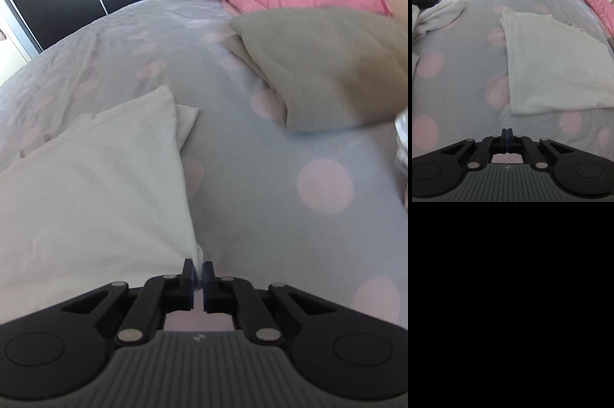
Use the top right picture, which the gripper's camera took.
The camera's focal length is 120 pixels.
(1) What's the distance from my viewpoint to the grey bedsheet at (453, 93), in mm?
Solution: approximately 207 mm
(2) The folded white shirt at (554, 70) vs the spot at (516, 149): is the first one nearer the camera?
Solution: no
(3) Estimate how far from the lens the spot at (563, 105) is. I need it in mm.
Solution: approximately 256 mm
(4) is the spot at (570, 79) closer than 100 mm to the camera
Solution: no
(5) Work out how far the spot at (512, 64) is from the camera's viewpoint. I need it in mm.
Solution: approximately 249 mm
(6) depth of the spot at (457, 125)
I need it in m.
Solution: approximately 0.195 m
